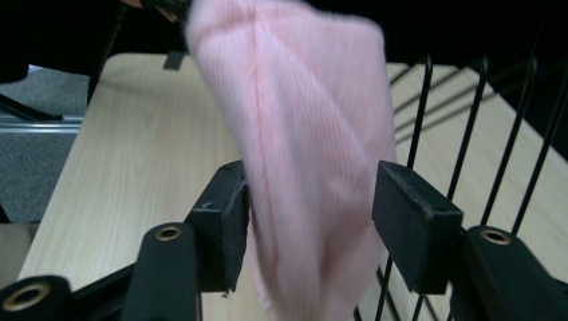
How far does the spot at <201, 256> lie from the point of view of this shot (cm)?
7.2 centimetres
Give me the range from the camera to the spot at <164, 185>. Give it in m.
0.280 metres
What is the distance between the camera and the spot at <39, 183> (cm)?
100.0 centimetres
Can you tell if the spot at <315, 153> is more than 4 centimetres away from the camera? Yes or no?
yes
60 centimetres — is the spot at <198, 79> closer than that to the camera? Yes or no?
yes
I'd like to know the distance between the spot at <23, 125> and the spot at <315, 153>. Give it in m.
1.482 metres
